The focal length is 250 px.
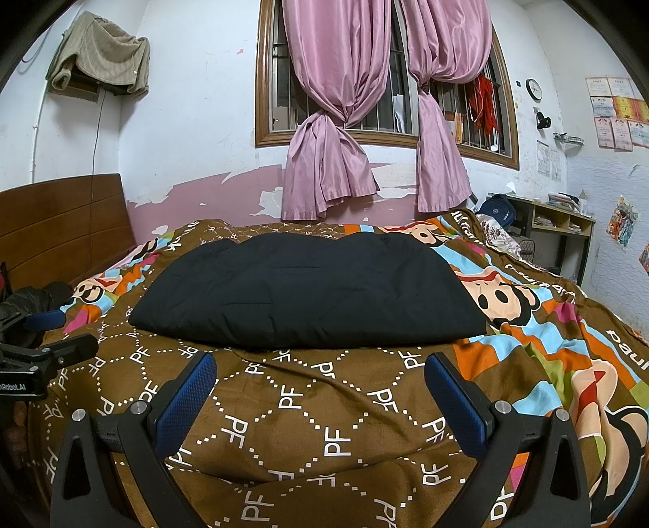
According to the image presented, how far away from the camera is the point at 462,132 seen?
1.166m

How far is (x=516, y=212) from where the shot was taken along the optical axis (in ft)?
3.484

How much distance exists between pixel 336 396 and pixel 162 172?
148.3 cm

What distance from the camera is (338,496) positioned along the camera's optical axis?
0.471ft

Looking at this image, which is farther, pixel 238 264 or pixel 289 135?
pixel 289 135

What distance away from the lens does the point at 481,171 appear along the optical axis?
124.4cm

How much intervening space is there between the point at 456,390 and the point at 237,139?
1.401 metres

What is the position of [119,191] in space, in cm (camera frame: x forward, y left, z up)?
(103.2, 117.1, 52.8)

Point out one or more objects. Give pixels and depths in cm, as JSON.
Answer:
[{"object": "bed", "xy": [324, 410], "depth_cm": 23.5}, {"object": "black garment", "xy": [308, 294], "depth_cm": 30.7}]

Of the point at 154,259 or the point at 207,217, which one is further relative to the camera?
the point at 207,217

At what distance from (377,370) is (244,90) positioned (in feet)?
4.689

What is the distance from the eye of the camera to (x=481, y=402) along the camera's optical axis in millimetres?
65

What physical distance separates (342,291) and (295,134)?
1.119 metres

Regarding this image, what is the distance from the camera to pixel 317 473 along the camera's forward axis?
0.605 ft

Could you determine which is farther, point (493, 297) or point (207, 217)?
point (207, 217)

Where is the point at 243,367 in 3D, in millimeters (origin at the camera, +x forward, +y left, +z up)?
(305, 101, -112)

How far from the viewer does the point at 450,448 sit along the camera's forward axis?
18.2cm

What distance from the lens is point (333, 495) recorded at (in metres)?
0.145
